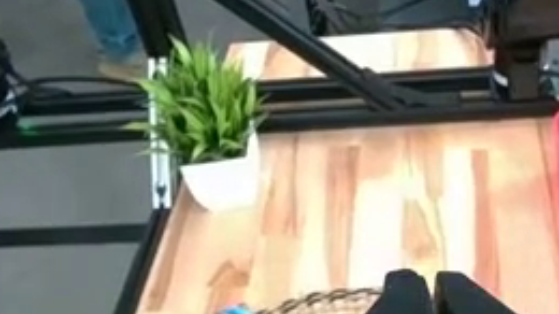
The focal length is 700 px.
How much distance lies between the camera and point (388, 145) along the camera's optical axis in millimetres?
727

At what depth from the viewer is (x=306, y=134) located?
0.77m

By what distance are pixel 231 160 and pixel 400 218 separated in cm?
16.5

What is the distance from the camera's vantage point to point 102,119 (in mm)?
849

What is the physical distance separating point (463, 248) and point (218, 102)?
251mm

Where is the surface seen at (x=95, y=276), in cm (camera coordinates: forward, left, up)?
(178.4, 44.3, -29.5)

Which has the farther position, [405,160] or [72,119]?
[72,119]

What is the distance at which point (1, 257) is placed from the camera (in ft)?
6.27

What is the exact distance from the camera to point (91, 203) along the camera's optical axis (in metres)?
2.00

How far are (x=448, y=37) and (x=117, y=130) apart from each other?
0.41 m

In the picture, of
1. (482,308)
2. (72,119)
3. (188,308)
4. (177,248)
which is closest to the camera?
(482,308)

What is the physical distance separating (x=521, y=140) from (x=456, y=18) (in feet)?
4.48

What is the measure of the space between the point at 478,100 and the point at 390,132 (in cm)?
10.0

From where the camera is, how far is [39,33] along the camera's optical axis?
2.78 m

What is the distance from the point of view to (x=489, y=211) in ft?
2.06

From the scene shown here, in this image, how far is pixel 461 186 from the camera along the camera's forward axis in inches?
26.06

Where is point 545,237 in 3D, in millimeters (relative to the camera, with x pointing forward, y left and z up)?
(592, -236, -71)

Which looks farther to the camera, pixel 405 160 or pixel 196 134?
pixel 405 160

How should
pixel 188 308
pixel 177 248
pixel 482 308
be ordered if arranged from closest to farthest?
pixel 482 308
pixel 188 308
pixel 177 248

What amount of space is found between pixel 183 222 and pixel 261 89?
195mm

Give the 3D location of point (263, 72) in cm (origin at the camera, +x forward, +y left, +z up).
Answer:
(86.0, 1.6, 10.2)

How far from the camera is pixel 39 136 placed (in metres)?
0.84
